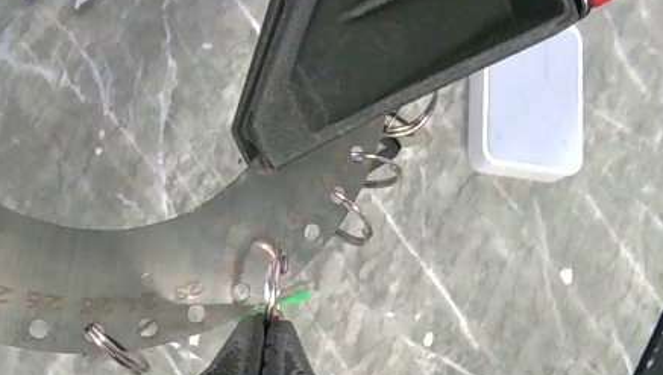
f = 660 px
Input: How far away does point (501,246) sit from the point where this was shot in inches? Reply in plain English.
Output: The distance between the lens and point (501,246) is 16.8 inches.
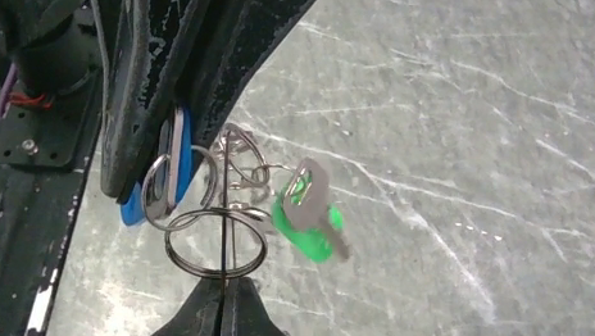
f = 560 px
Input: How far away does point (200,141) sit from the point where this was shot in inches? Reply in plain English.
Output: The distance between the lens and point (200,141) is 4.3 inches.
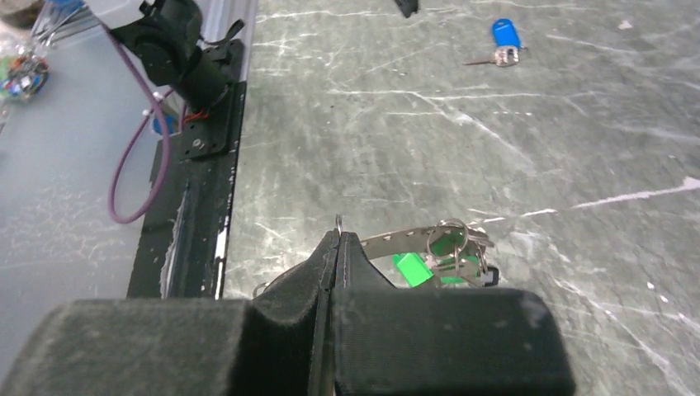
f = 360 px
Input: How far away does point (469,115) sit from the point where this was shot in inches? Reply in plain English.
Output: The distance between the lens and point (469,115) is 14.2 inches.
